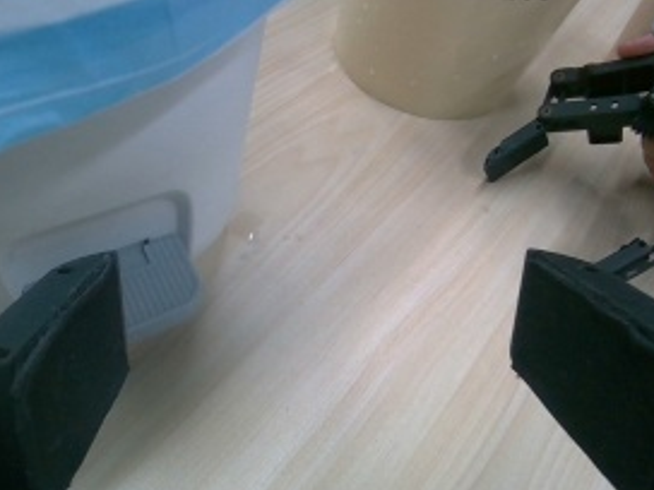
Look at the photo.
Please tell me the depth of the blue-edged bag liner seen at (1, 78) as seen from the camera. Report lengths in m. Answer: 0.097 meters
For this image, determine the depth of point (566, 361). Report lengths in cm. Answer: 8.7 centimeters
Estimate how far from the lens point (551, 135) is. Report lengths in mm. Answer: 377 millimeters
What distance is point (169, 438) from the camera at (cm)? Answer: 21.4 centimeters
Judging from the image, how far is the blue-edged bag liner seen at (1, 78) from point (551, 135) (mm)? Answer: 357 millimeters
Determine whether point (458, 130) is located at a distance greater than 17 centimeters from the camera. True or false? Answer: True
